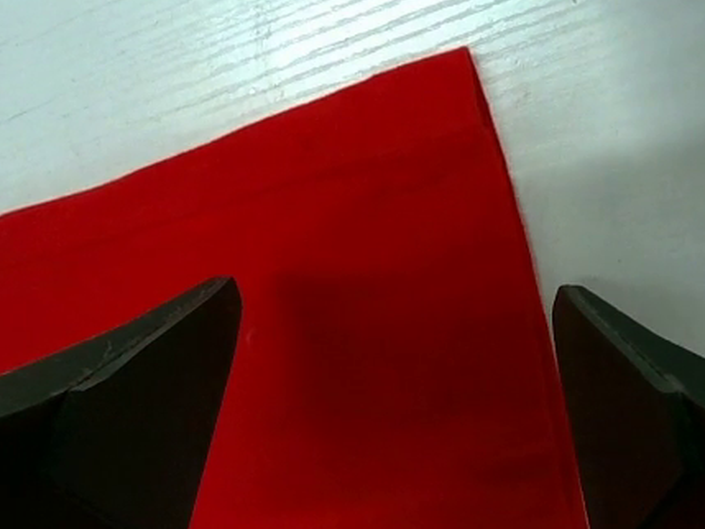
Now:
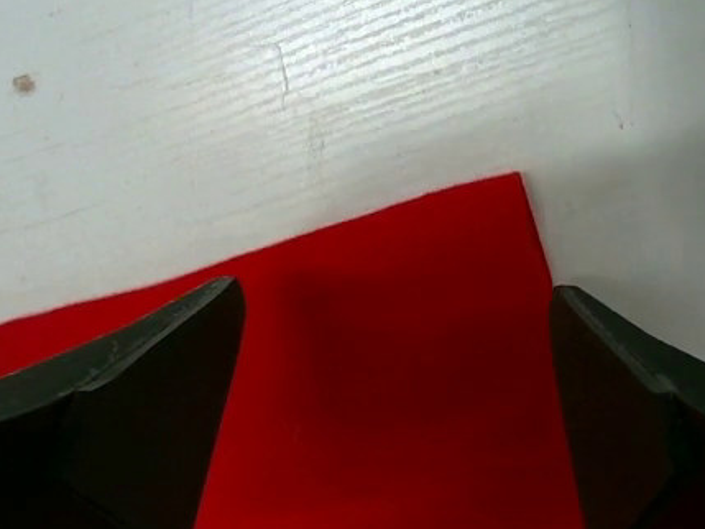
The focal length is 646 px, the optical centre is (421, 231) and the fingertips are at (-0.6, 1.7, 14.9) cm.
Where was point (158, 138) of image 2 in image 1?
[103, 35]
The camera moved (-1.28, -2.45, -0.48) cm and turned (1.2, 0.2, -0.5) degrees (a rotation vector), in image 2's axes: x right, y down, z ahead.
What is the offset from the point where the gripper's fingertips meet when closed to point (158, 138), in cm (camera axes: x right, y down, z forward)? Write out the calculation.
Match in image 1: (103, 35)
Lens distortion: small
Corrected for the turn = (103, 35) rotated by (-1.2, -0.2, 0.5) degrees = (104, 47)
Shift in y = 47 - 138 = -91 px
Pixels from centre = 47 - 231 = -184 px
Depth = (focal length * move down - pixels from centre * move ahead) / shift = (646 * (-2.45) - (-184) * (-0.48)) / (-91) = (-1582.7 - 88.32) / (-91) = -1671.02 / (-91) = 18.4 cm
Right of the camera = (x - centre x) * depth / focal length = (158 - 421) * 18.4 / 646 = -7.5 cm
Down from the camera = (y - centre y) * depth / focal length = (138 - 231) * 18.4 / 646 = -2.6 cm
Offset = (right, down, depth) - fingertips = (-7.5, -2.6, 18.4) - (-0.6, 1.7, 14.9) = (-6.9, -4.3, 3.5) cm
If I closed now, would that point be between the fingertips? no
